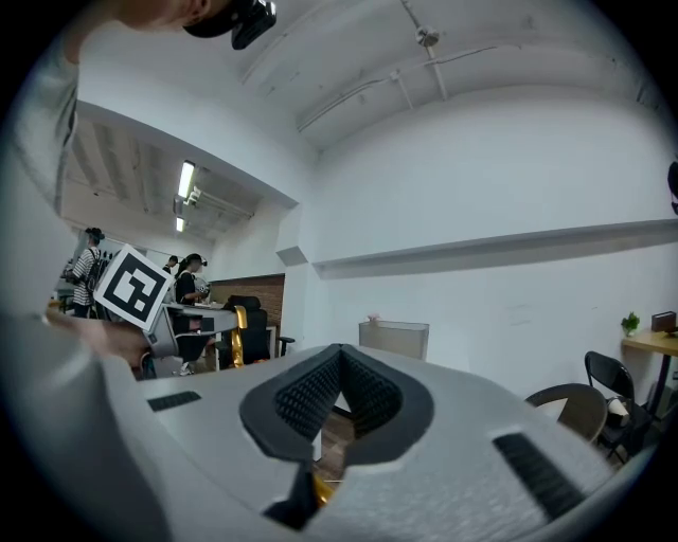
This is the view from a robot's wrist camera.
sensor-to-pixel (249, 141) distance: 118cm
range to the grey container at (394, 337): 71cm
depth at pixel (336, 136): 174cm
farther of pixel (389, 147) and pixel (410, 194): pixel (389, 147)
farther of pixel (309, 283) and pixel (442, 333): pixel (309, 283)
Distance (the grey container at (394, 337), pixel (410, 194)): 100cm
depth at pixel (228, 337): 120cm
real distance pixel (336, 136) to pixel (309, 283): 190cm
